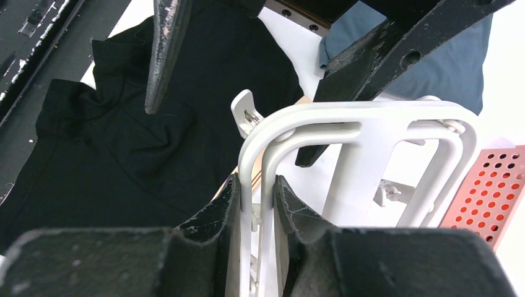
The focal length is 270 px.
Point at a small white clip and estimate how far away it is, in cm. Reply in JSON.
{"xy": [248, 117], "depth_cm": 16.2}
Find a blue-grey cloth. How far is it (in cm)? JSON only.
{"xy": [445, 75], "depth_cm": 34.0}
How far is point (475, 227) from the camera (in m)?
0.340
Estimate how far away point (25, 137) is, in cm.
27.3
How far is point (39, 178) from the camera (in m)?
0.262
